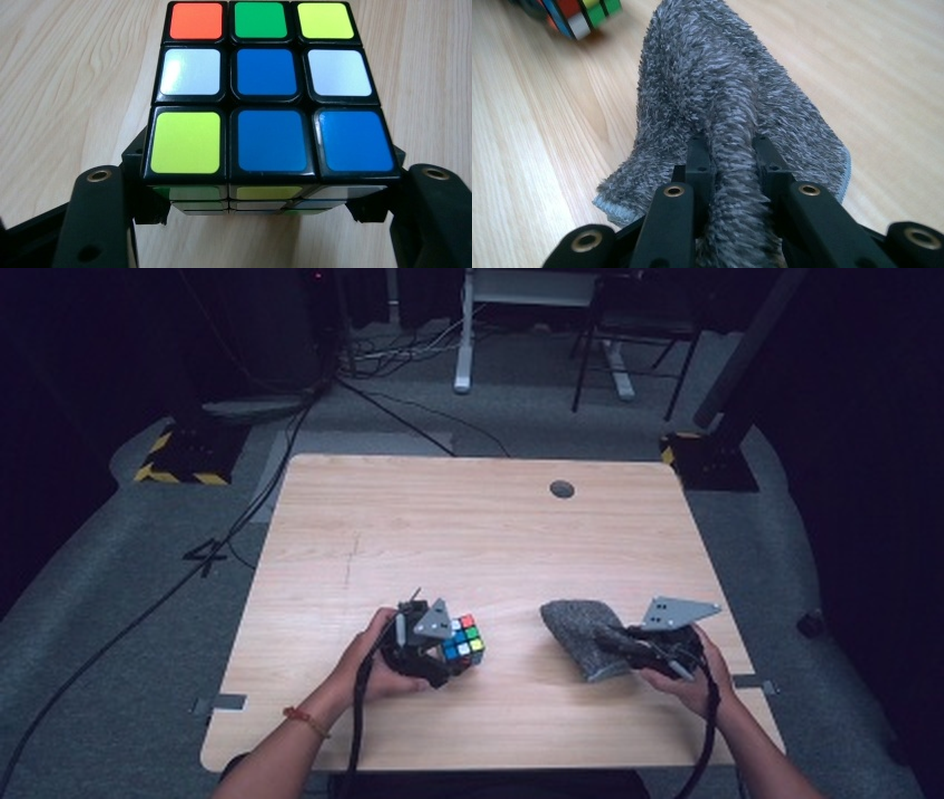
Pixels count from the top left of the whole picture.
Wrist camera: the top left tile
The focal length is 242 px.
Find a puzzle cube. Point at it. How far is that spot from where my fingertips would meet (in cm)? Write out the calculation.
Where the fingertips would meet: pixel (257, 148), depth ≈ 11.2 cm
Puzzle cube: pixel (268, 92), depth ≈ 6.7 cm
Ahead = object depth − fingertip depth = 6.7 − 11.2 = -4.5 cm
Right of the fingertips ≈ -0.2 cm
Down from the fingertips ≈ -1.8 cm
Total distance = √(ahead² + right² + down²) = √((-4.5)² + (-0.2)² + (-1.8)²) = 4.9 cm
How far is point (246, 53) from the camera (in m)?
0.072
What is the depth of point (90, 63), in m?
0.167
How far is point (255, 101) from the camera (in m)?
0.066
